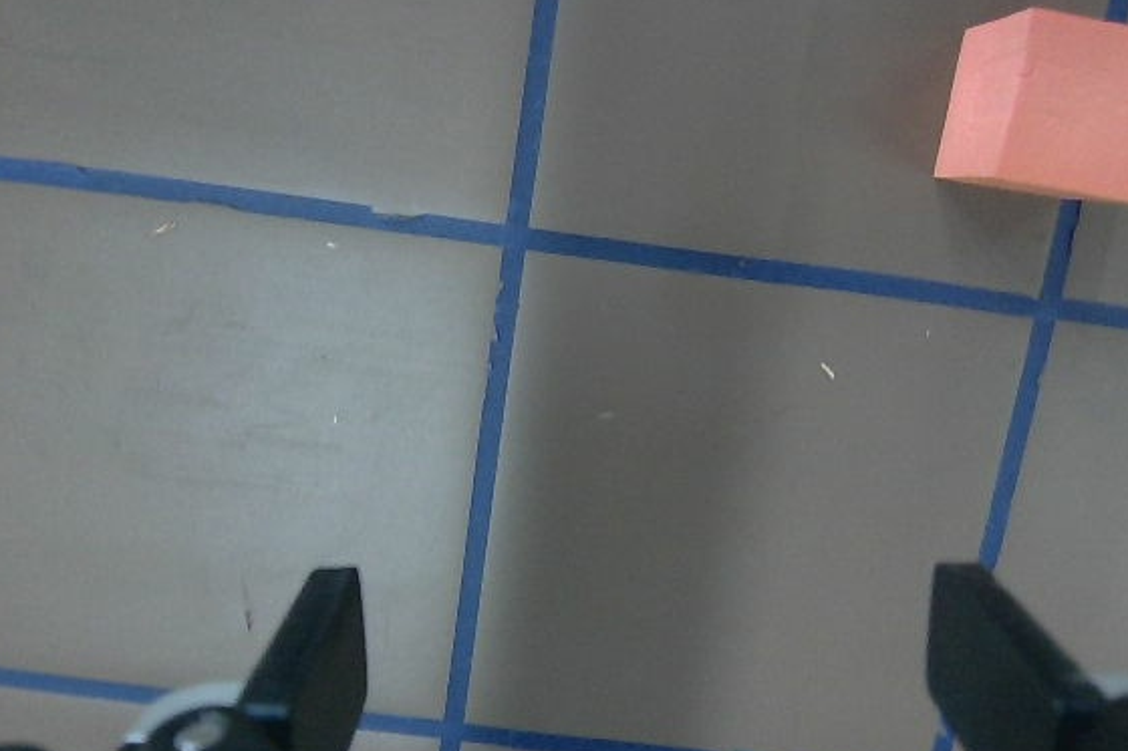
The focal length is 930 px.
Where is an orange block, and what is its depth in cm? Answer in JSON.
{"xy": [1058, 101], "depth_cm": 36.1}
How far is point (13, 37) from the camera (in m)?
0.401
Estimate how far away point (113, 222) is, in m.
0.414
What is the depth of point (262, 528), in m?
0.437
